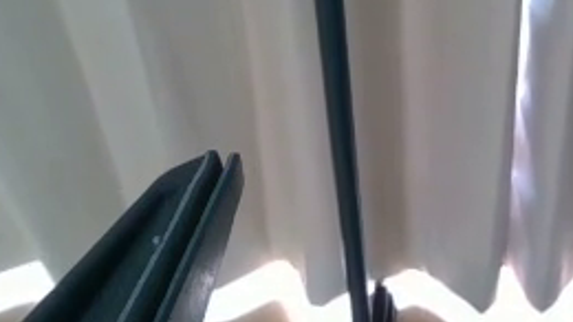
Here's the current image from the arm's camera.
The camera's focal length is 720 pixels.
Q: Distance between point (175, 16) and point (503, 111) please
Give it in metres. Format: JSON
A: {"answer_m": 0.365}
Q: How far back from the lens is point (309, 186)? Give it in metres. Format: JSON
A: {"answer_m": 0.913}
Q: Work out how far point (58, 263) is from the camera's viewpoint. Give it in metres. Format: JSON
A: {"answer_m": 1.104}
Q: How far does the camera sit from point (417, 283)? Give it in metres. Format: JSON
A: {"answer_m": 1.033}
Q: What distance separates point (78, 201) from the camera? Give it in metres. Format: JSON
A: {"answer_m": 1.046}
Q: is point (503, 111) closer than 2 meters to the camera
Format: JSON
A: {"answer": true}
